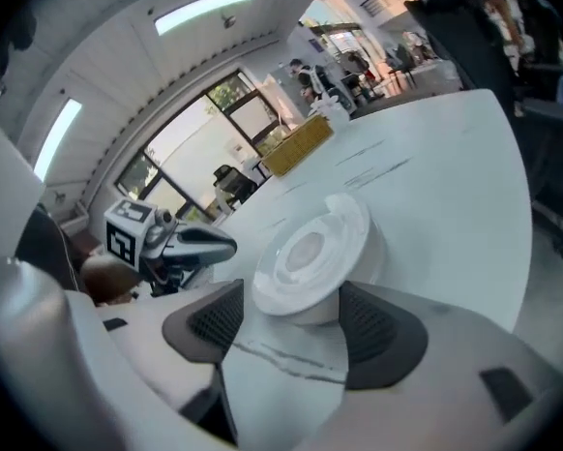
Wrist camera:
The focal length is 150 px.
- Tell me the distance from the viewpoint to the spot at pixel 162,183. Measure in m. Round it. Tell me briefly.
- 2.4 m.
- Report the depth value at the spot at pixel 251,133. Measure in m. Round it. Tell me briefly.
- 2.7 m.
- Find the distance between the spot at pixel 230,113 and the camera. Measure in m. Round it. Tell me briefly.
- Roughly 2.5 m.
- Of the spot at pixel 408,166 and the spot at pixel 224,188, which one is farther from the camera? Answer in a sentence.
- The spot at pixel 224,188, it's more distant.
- dist the spot at pixel 162,183 to the spot at pixel 251,133 (m)? Round it. Tell me briefly.
- Roughly 2.1 m in a straight line.
